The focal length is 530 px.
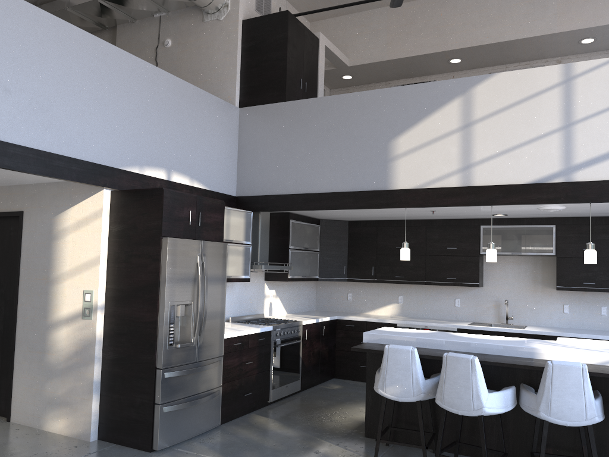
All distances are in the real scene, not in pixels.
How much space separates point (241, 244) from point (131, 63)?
7.17 ft

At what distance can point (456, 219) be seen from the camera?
23.8 feet

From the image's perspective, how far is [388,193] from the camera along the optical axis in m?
5.52

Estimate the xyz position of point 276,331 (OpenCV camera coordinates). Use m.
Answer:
(-0.32, 1.08, 6.02)

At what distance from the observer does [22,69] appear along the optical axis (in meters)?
3.96

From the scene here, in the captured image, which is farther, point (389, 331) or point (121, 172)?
point (389, 331)

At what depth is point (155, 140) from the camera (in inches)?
205

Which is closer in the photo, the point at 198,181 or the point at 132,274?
the point at 132,274

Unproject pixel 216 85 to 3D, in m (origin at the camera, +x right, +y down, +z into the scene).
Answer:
(-1.12, -1.90, 6.67)

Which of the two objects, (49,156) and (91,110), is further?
(91,110)

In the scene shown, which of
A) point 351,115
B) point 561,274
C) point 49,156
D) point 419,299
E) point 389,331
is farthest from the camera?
point 419,299

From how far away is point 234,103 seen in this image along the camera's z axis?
6.52 metres

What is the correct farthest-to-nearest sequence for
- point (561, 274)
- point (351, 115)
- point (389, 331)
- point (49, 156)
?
point (561, 274), point (351, 115), point (389, 331), point (49, 156)

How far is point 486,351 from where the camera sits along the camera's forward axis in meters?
4.45

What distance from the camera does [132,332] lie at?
14.8ft

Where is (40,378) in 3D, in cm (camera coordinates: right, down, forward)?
(-245, 131, 488)

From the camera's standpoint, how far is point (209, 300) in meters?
4.88

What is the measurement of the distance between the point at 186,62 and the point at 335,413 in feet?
15.6

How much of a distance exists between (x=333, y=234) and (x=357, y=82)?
2.66 metres

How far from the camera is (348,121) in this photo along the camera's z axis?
582 cm

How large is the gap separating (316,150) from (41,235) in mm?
2963

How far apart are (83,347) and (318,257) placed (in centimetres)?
379

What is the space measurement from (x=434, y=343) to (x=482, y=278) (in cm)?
285
